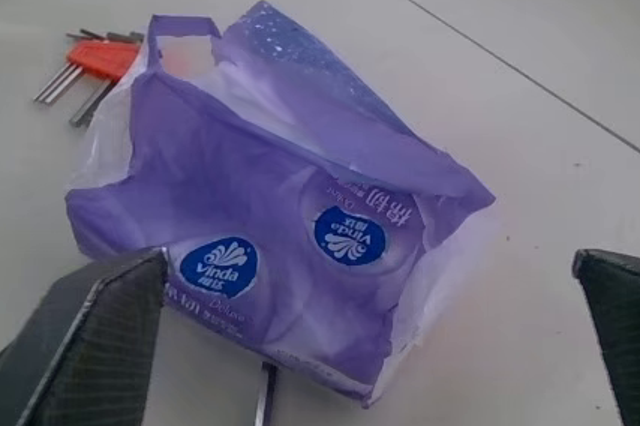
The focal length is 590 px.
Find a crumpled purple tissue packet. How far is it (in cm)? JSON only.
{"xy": [273, 243], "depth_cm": 18.7}
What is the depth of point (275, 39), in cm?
21.8
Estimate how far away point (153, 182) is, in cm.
20.1
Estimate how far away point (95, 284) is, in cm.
7.9
